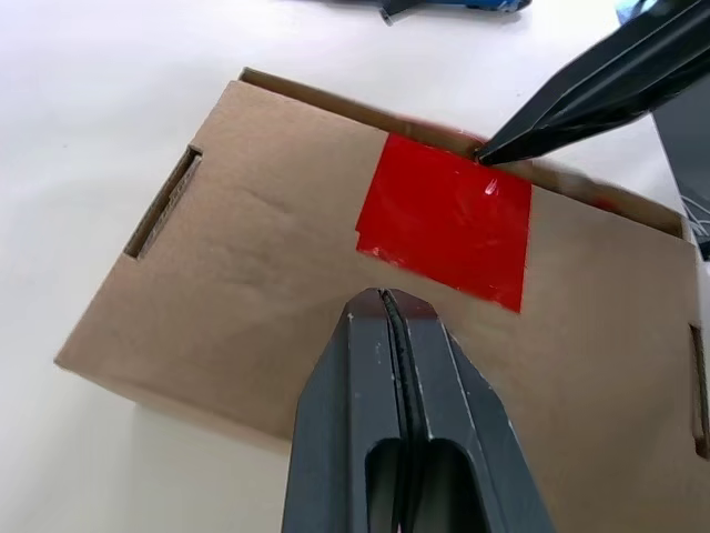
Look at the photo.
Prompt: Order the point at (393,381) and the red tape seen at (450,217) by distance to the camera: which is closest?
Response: the point at (393,381)

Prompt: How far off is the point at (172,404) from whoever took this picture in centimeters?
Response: ~8.8 cm

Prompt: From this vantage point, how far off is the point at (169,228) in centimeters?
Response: ~10.2 cm

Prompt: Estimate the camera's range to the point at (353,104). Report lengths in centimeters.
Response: ~13.1 cm

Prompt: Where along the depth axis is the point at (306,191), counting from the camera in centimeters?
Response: ~11.2 cm

